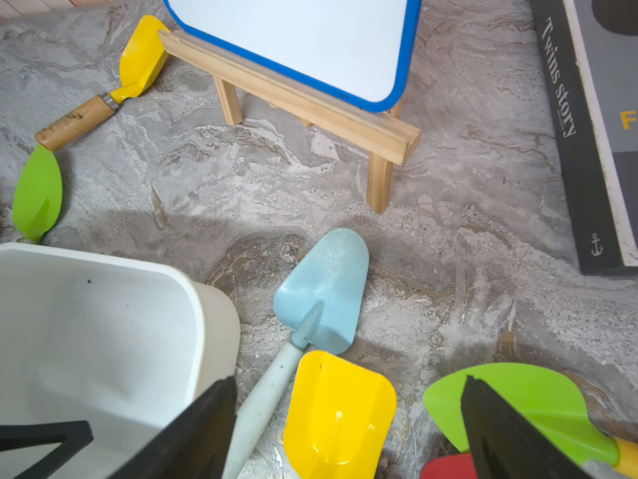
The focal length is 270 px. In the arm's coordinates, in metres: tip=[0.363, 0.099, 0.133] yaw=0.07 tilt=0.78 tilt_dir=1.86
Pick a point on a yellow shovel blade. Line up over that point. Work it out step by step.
Yellow shovel blade: pixel (340, 416)
Going straight down, the gripper lands at: (385, 358)
Error right in the picture ≈ -0.033 m
Error up in the picture ≈ -0.037 m
Picture right, in the arm's axes = (cos(yaw), sin(yaw)) = (cos(0.07), sin(0.07)) = (0.998, 0.070)
Picture up, in the arm's axes = (-sin(yaw), cos(yaw)) = (-0.070, 0.998)
Move = error right · picture right + error up · picture up = -0.033 · (0.998, 0.070) + (-0.037) · (-0.070, 0.998) = (-0.030, -0.039) m
Goal = tip + move = (0.363, 0.099) + (-0.030, -0.039) = (0.333, 0.060) m
Length of the move = √((-0.030)² + (-0.039)²) = 0.049 m
Lined up to begin with (within 0.02 m)? 0.049 ≥ 0.02, so no
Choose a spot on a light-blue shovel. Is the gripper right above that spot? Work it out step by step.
Light-blue shovel: pixel (324, 294)
Going straight down, the gripper lands at: (385, 358)
Error right in the picture ≈ -0.049 m
Error up in the picture ≈ 0.046 m
Picture right, in the arm's axes = (cos(yaw), sin(yaw)) = (cos(0.07), sin(0.07)) = (0.998, 0.070)
Picture up, in the arm's axes = (-sin(yaw), cos(yaw)) = (-0.070, 0.998)
Move = error right · picture right + error up · picture up = -0.049 · (0.998, 0.070) + 0.046 · (-0.070, 0.998) = (-0.052, 0.042) m
Goal = tip + move = (0.363, 0.099) + (-0.052, 0.042) = (0.311, 0.141) m
Length of the move = √((-0.052)² + 0.042²) = 0.067 m
Lined up (within 0.02 m)? 0.067 ≥ 0.02, so no
